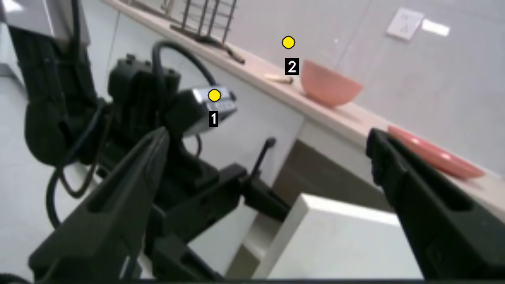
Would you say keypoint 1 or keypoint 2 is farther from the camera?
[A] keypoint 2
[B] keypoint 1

A

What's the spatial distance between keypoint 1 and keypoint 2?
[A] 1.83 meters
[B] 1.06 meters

B

